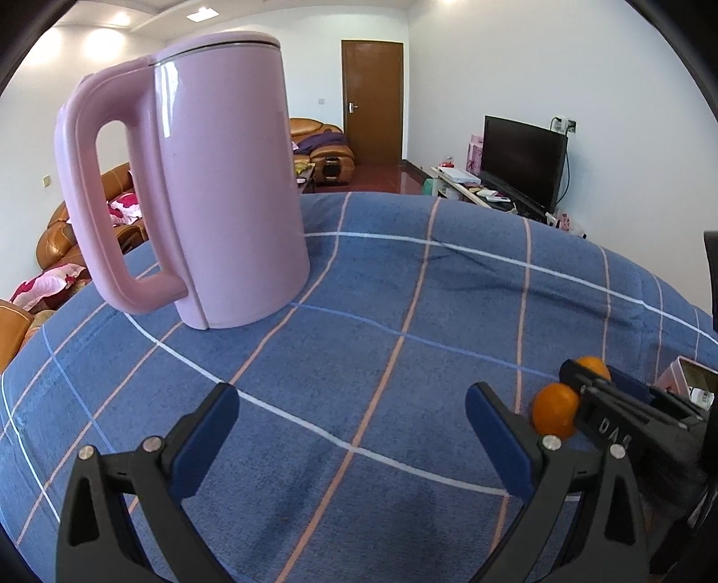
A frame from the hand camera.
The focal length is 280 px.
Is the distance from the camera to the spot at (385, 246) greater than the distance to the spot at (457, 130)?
no
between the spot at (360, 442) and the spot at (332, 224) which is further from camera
spot at (332, 224)
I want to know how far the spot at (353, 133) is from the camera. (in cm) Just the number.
340.7
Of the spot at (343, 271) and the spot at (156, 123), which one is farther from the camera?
spot at (343, 271)
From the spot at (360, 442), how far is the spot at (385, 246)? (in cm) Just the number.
16.9
